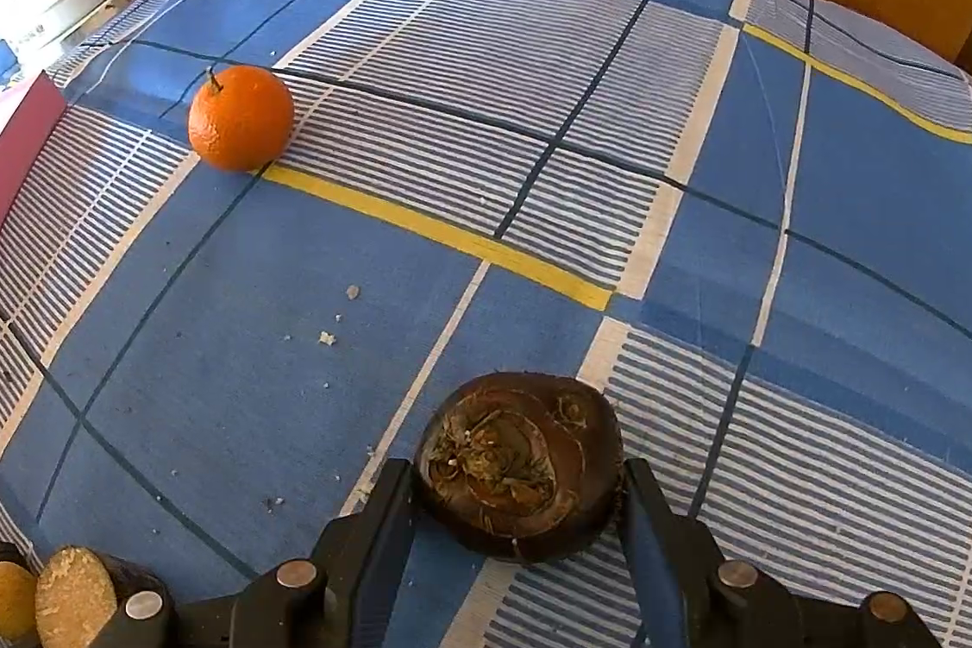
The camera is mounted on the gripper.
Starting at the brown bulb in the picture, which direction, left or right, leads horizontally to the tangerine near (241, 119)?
left
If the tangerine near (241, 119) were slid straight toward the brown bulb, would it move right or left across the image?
right
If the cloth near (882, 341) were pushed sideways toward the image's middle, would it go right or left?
left
